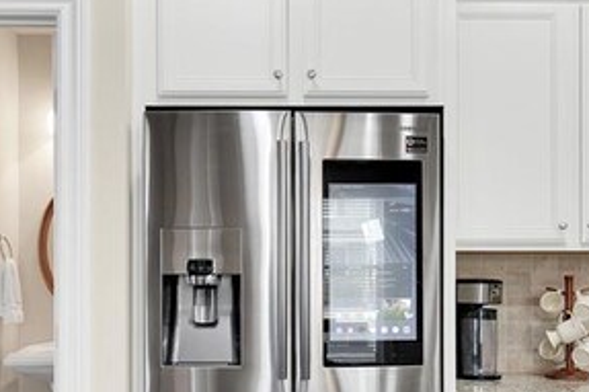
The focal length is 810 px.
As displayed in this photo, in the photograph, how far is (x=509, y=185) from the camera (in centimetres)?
299

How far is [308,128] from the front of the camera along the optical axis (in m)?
2.56

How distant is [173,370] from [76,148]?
0.74m

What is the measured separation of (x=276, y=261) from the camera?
8.22 feet

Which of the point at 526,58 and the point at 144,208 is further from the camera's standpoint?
the point at 526,58

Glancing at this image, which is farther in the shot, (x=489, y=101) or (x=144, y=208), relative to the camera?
(x=489, y=101)

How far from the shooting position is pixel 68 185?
8.14 ft

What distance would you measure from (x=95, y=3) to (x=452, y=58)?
1.15m

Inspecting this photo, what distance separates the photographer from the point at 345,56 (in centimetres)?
267

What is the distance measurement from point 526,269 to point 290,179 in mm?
1285

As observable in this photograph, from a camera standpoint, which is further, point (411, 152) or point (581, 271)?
point (581, 271)

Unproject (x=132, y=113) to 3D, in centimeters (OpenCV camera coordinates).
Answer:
(-51, -26, 259)

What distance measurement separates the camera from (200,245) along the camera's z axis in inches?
98.4

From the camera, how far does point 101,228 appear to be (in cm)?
249

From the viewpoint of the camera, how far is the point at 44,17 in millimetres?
2564

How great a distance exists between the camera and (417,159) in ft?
8.46

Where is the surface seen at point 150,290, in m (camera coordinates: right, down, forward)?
(-0.45, 0.29, 2.49)

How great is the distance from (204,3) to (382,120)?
2.26ft

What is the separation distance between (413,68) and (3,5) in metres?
1.30

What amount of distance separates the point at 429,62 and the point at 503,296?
1.12m

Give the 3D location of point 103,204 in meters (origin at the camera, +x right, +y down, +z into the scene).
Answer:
(-0.59, 0.03, 2.50)
